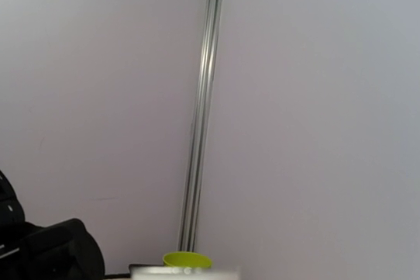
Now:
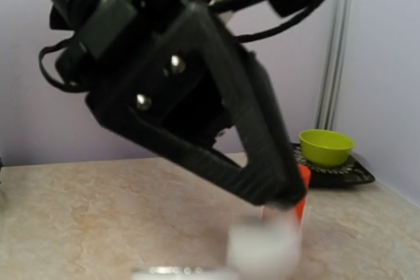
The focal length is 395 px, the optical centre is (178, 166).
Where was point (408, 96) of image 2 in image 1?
[255, 218]
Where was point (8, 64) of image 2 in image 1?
out of view
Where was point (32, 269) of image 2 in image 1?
out of view
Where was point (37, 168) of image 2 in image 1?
out of view
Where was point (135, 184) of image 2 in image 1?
out of view
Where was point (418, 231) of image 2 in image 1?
out of view
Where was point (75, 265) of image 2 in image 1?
out of view
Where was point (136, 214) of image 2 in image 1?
out of view
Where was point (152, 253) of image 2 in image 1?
out of view
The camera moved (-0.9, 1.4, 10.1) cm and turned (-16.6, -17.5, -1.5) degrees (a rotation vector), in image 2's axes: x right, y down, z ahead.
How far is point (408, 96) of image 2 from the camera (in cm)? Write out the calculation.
Match in image 1: (255, 218)
Lens distortion: too large to triangulate
Depth: about 69.0 cm
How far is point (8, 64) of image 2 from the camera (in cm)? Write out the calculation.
Match in image 1: out of view, so can't triangulate
Depth: about 67.0 cm
